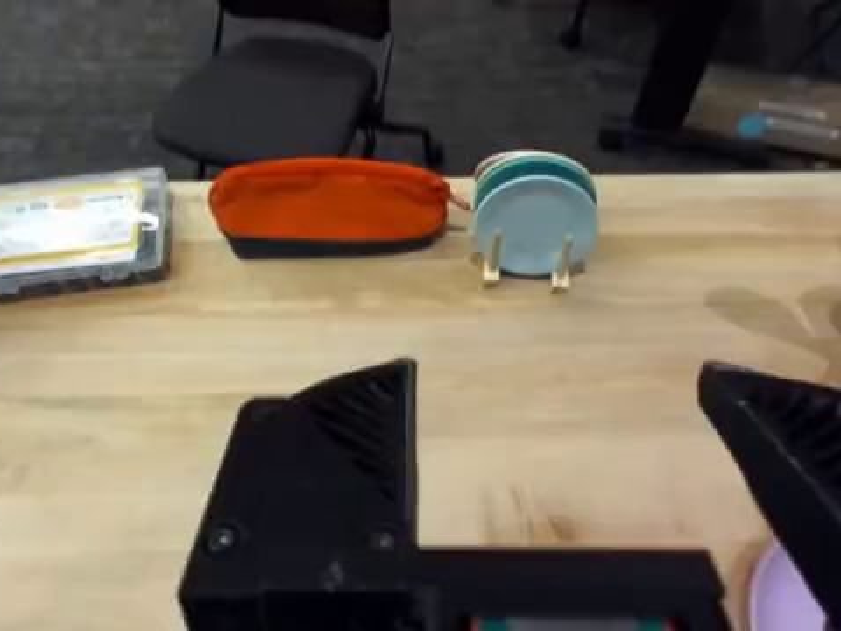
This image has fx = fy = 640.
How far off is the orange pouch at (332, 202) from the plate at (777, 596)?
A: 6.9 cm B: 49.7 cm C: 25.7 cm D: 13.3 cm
B
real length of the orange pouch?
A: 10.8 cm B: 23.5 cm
B
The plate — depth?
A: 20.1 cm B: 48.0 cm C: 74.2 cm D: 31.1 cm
B
